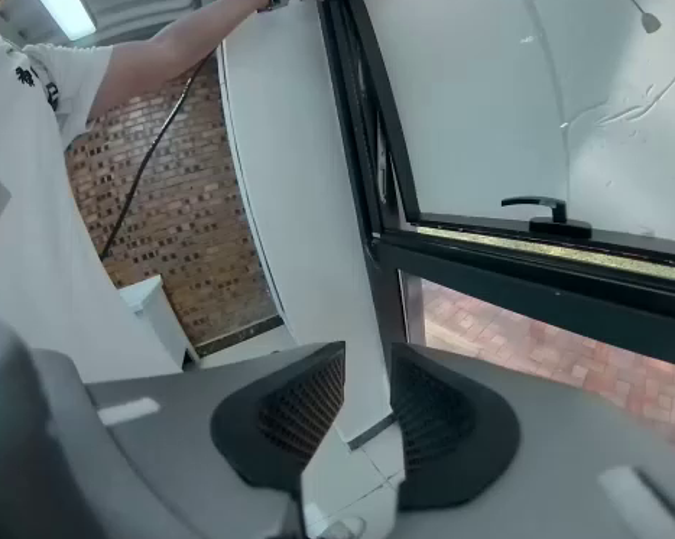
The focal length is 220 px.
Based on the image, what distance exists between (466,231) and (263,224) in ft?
1.473

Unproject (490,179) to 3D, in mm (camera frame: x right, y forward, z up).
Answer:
(302, 342, 173)

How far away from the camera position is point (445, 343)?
1.334 metres

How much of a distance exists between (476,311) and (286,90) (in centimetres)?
177.1

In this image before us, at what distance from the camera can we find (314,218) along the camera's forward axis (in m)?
0.532

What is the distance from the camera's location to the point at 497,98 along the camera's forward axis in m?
0.248

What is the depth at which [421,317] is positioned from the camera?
2.553ft

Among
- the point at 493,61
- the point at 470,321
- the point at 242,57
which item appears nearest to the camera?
the point at 493,61

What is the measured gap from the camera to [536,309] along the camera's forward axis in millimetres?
244

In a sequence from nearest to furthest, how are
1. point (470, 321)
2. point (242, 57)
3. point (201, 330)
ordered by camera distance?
point (242, 57) < point (470, 321) < point (201, 330)

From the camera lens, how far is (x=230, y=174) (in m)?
1.434

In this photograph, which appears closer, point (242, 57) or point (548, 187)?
point (548, 187)

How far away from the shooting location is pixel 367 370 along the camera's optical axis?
2.499 feet

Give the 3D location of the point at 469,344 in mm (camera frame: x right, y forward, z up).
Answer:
(837, 1251, -517)

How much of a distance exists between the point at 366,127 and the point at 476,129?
0.252 meters

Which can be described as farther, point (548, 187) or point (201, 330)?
point (201, 330)

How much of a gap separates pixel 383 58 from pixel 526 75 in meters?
0.366

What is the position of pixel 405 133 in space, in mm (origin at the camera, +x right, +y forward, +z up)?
(168, 474, 348)

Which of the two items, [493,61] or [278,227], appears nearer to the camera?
[493,61]

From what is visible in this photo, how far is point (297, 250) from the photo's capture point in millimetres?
537

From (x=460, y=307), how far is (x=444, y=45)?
170.9 cm

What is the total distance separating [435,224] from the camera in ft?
1.595

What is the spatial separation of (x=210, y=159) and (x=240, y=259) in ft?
2.494
